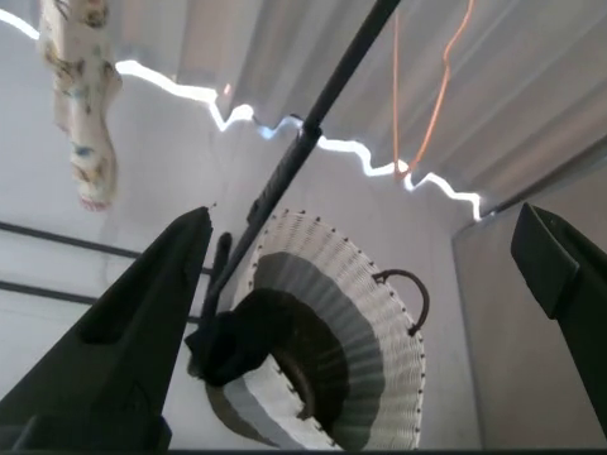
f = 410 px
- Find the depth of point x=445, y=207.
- about 1.684 metres
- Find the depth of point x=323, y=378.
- about 1.044 metres
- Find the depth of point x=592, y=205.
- about 1.185 metres
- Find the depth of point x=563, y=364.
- about 1.115 metres
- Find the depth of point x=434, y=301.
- about 1.451 metres
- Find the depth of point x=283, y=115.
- about 1.480 metres
